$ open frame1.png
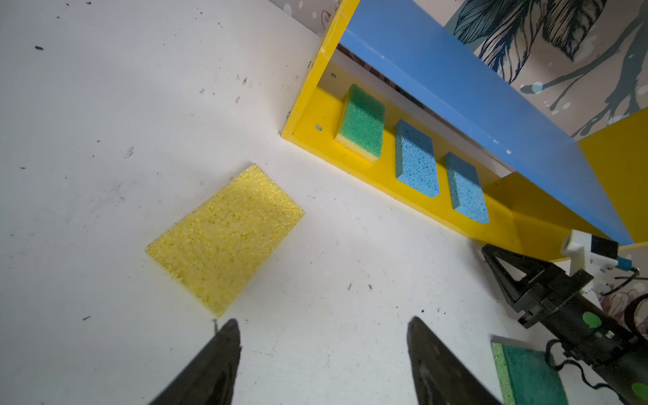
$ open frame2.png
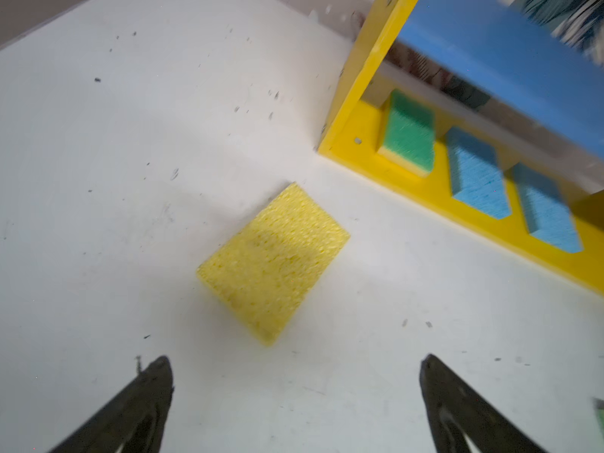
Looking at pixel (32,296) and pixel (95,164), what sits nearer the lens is pixel (32,296).
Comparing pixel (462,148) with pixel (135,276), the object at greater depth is pixel (462,148).
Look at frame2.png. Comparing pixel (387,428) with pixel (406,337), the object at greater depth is pixel (406,337).
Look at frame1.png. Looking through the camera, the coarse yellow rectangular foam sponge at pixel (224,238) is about 202mm away.
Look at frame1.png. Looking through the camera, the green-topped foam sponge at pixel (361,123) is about 338mm away.
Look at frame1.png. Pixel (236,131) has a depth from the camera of 271mm.
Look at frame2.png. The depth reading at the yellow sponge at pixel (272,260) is 210mm.
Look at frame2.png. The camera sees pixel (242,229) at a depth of 211mm.
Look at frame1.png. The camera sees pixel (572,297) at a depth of 272mm.
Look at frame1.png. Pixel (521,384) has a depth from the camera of 292mm.
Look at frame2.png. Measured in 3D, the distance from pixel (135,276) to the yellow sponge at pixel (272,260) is 102mm.
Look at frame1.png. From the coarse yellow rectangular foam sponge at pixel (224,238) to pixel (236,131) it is 128mm.
